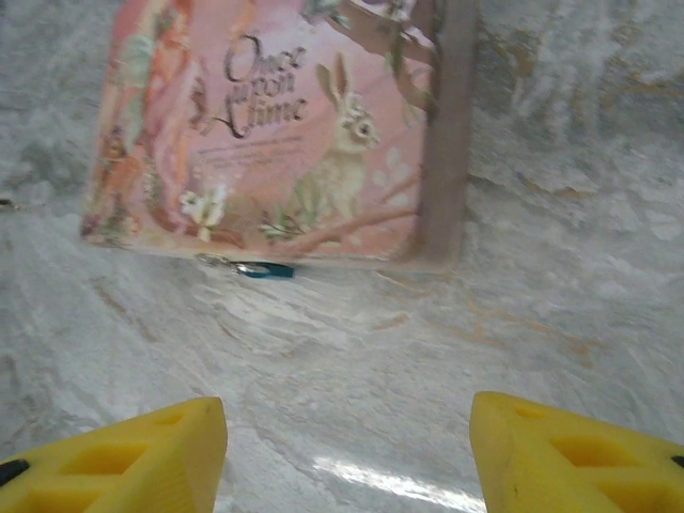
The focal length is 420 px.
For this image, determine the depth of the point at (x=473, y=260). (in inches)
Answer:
9.4 in
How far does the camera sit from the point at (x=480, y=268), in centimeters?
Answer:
23.6 cm
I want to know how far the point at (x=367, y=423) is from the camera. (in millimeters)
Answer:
257 mm
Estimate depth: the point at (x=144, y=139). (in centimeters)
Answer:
26.4 cm
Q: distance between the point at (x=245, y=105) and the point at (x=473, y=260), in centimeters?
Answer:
15.3 cm
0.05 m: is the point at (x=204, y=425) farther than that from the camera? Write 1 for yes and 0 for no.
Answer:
1
